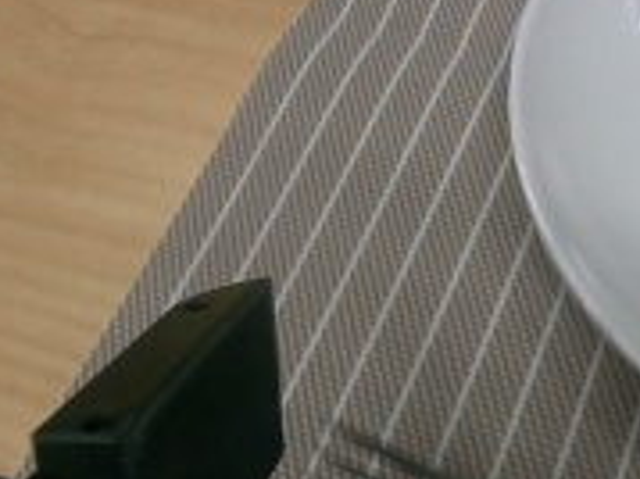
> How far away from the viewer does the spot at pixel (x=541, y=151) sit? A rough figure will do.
About 0.18 meters
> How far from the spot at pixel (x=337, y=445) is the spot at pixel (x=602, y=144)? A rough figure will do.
About 0.10 meters
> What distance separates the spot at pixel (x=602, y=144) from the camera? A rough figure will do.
About 0.18 meters
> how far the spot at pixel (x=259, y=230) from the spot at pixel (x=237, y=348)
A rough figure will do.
About 0.12 meters
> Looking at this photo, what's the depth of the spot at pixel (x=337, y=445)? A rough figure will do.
About 0.17 meters
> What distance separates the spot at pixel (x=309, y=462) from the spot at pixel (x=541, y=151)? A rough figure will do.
About 0.09 meters
